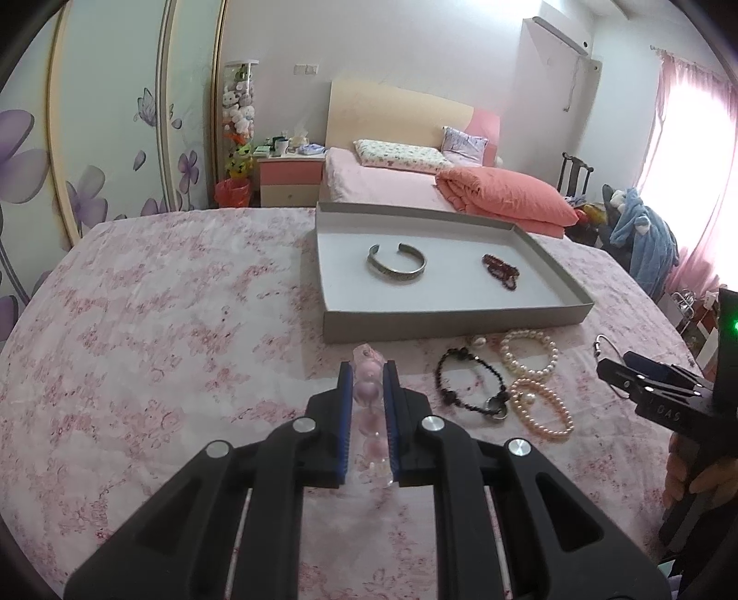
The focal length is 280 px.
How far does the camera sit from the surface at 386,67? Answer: I'd say 163 cm.
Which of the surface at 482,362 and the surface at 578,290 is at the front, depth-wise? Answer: That's the surface at 482,362.
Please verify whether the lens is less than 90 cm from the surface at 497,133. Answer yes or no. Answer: no
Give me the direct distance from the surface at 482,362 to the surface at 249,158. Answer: roughly 205 cm
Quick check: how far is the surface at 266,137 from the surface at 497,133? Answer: Estimated: 197 cm.
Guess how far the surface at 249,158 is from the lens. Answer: Close to 170 cm.
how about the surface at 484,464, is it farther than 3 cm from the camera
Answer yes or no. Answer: yes
